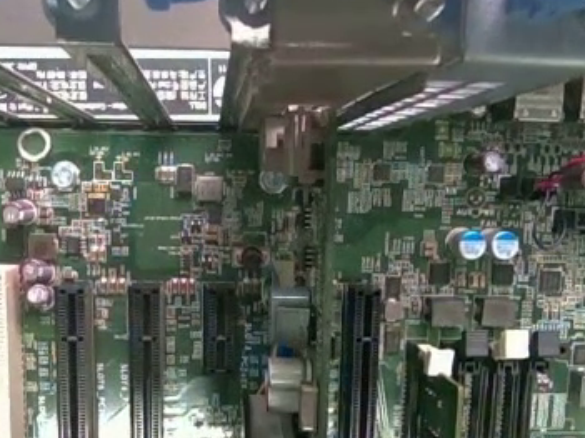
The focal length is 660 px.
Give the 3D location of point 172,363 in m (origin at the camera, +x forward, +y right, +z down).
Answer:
(0.187, -0.035, 0.042)

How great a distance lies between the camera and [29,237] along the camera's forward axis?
17.9cm

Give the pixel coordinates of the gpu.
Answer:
(279,417)

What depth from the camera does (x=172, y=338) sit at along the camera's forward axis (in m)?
0.186

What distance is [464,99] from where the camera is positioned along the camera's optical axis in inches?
4.41

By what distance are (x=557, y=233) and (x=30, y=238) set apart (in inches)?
5.98

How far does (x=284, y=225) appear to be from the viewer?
19.0 cm

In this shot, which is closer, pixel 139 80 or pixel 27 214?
pixel 139 80

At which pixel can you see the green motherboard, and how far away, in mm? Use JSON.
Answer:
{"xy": [130, 199], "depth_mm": 183}

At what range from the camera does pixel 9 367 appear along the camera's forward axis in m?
0.171

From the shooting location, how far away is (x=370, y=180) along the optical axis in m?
0.192

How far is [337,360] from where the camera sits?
0.627 ft

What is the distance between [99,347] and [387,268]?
0.087 m

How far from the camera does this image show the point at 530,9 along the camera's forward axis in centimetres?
7.7

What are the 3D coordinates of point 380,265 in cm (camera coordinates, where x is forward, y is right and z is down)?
(19.3, 2.5, 1.4)

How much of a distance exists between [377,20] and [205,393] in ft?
0.447

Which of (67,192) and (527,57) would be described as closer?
(527,57)

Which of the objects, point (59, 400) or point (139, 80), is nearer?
point (139, 80)
